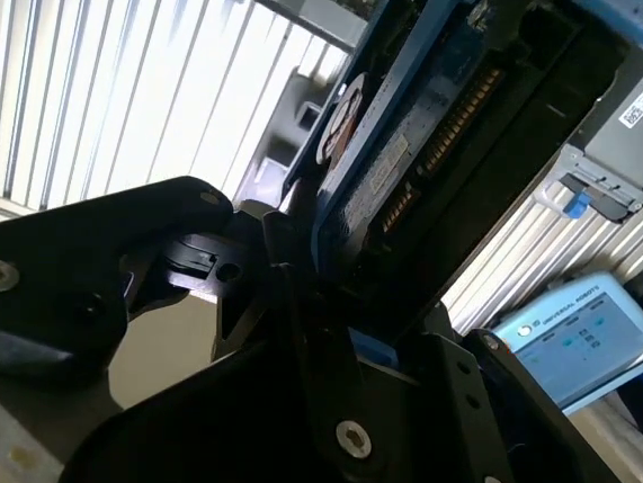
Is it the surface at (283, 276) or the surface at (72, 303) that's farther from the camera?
the surface at (283, 276)
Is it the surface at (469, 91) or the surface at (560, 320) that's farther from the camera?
the surface at (560, 320)
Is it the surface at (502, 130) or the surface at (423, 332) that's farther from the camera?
the surface at (423, 332)
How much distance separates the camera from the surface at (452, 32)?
97 mm
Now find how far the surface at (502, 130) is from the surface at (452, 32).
29 mm
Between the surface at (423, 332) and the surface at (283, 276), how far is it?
38 mm
